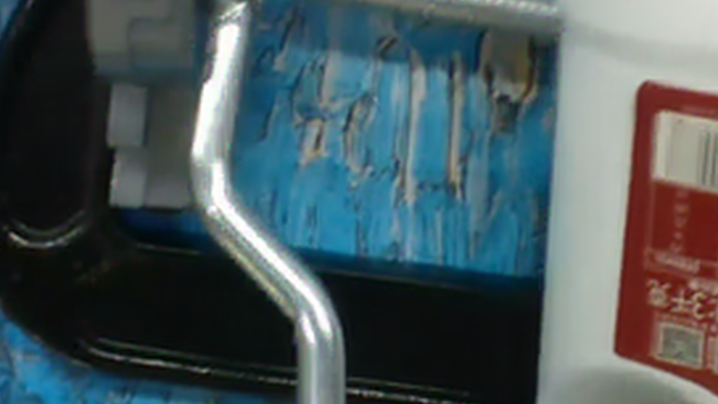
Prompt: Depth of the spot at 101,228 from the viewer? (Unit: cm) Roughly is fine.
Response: 39 centimetres

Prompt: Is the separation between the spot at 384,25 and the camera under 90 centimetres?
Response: yes

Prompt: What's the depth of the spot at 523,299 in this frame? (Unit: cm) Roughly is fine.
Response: 40 centimetres

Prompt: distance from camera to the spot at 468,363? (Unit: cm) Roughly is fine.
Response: 41 centimetres

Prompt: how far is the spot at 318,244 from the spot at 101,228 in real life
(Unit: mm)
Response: 72 millimetres

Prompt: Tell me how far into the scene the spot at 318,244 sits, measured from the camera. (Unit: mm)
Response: 407 millimetres

